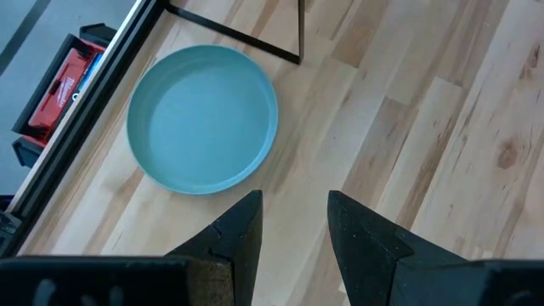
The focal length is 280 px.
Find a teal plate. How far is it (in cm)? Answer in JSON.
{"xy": [202, 118], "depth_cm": 34.8}
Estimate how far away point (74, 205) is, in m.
0.343
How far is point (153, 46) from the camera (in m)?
0.372
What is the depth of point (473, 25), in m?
0.344
